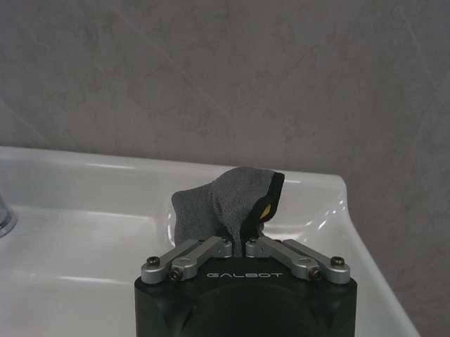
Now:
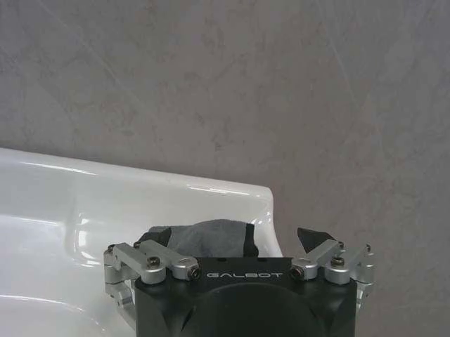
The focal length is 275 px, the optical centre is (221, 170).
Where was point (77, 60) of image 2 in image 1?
[159, 71]
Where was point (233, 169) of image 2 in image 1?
[303, 160]
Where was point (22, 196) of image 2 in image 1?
[117, 196]
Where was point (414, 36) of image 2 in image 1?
out of view
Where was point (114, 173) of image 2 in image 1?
[194, 170]
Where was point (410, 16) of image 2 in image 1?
out of view
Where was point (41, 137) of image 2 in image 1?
[129, 142]
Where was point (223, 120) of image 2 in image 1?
[293, 113]
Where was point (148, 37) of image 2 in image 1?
[222, 42]
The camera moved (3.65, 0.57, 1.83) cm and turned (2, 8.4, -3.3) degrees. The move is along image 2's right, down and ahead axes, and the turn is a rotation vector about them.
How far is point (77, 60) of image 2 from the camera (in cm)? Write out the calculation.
Match in image 1: (159, 71)
Lens distortion: small
With the camera's turn undone = (159, 71) rotated by (-2, -8.4, 3.3) degrees = (122, 73)
Parallax in x = 122 - 77 = 45 px
Pixels from centre = 122 - 221 = -99 px
Depth = (focal length × move right - pixels from centre × move ahead) / parallax = (275 × 3.65 - (-99) × 1.83) / 45 = (1003.75 - (-181.17)) / 45 = 1184.92 / 45 = 26.3 cm
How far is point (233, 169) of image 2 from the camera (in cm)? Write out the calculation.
Match in image 1: (303, 160)
Lens distortion: small
With the camera's turn undone = (303, 160) rotated by (-2, -8.4, 3.3) degrees = (261, 173)
Parallax in x = 261 - 233 = 28 px
Pixels from centre = 261 - 221 = 40 px
Depth = (focal length × move right - pixels from centre × move ahead) / parallax = (275 × 3.65 - 40 × 1.83) / 28 = (1003.75 - 73.2) / 28 = 930.55 / 28 = 33.2 cm
